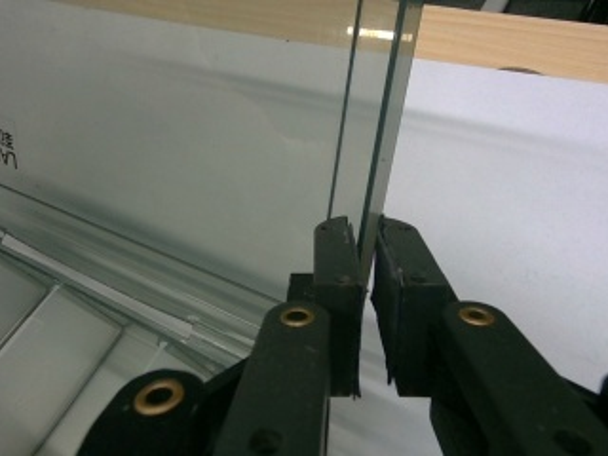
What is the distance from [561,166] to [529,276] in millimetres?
60

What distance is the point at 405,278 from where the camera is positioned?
76 millimetres

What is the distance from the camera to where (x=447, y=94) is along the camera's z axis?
220 millimetres

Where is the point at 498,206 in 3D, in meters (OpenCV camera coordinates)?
(0.085, -0.010, 0.176)

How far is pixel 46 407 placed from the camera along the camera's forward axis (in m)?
0.155

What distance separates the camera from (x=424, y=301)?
0.074 meters

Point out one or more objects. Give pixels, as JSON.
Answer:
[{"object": "thin lid", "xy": [160, 151]}]

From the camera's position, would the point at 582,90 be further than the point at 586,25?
No

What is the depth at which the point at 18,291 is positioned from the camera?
183mm

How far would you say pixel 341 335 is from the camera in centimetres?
7.7

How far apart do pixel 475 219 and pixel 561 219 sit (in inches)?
1.35

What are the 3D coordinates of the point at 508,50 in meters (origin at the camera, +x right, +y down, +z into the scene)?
(0.137, -0.119, 0.267)

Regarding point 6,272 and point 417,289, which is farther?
point 6,272

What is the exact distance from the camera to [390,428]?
0.137m

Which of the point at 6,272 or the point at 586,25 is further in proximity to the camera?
the point at 586,25

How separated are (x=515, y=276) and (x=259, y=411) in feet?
0.453

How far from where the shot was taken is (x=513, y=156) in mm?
188

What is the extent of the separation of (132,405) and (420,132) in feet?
0.615
